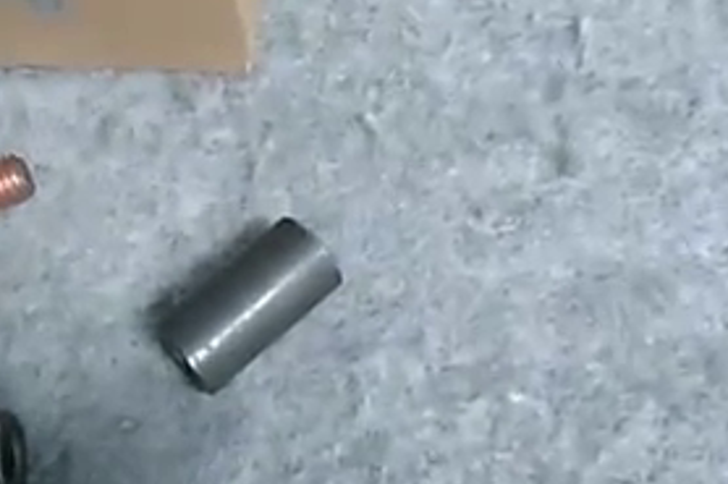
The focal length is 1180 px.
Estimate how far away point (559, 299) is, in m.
0.233
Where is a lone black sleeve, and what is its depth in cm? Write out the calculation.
Pixel: (250, 302)
Edge pixels: (176, 365), (320, 241)
Span in the image = sqrt((320 - 176)^2 + (365 - 241)^2) = 190 px
True span ≈ 3.6 cm
Distance = focal length * true span / span in the image = 1180 * 3.6 / 190 = 22.4 cm
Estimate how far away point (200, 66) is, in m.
0.247
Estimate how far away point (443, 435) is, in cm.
22.4
